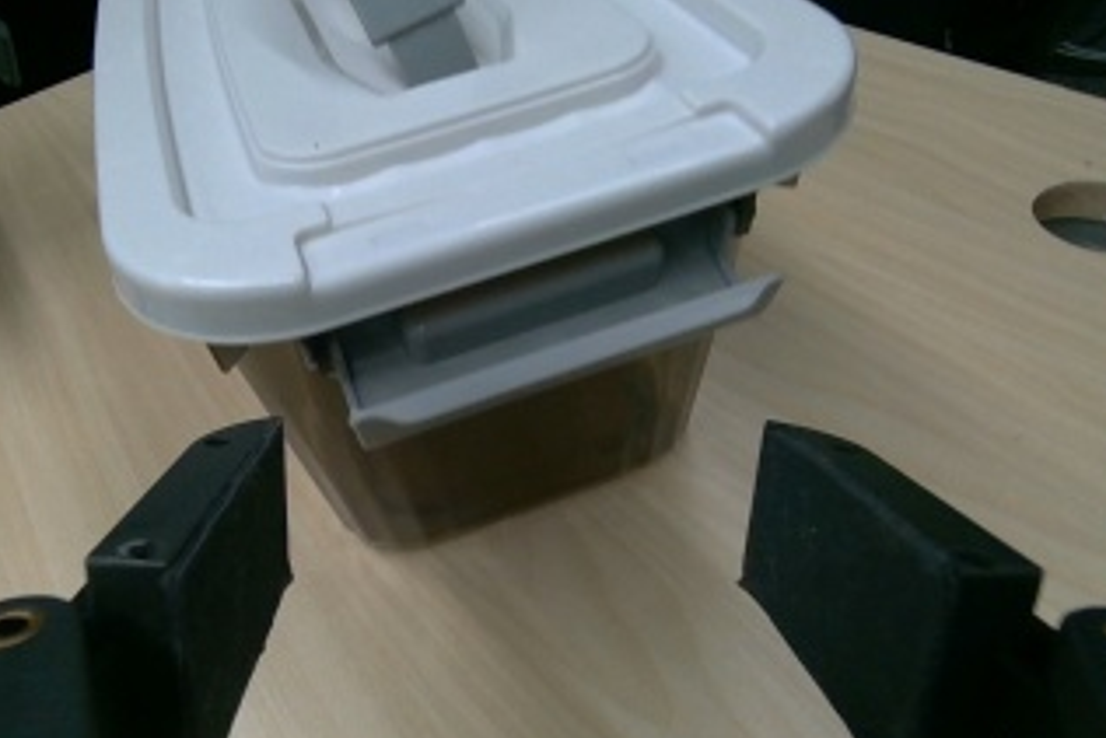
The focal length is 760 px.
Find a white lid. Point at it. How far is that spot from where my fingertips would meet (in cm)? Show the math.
Where the fingertips would meet: at (504, 457), depth ~ 11.2 cm
White lid: at (589, 127), depth ~ 16.5 cm
Ahead = object depth - fingertip depth = 16.5 - 11.2 = 5.3 cm
Right of the fingertips ~ 2.3 cm
Down from the fingertips ~ -6.9 cm
Total distance = sqrt(ahead**2 + right**2 + down**2) = sqrt(5.3**2 + 2.3**2 + (-6.9)**2) = 9.0 cm
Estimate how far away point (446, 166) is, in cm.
16.5
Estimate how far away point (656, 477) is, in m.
0.257
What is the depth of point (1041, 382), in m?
0.259
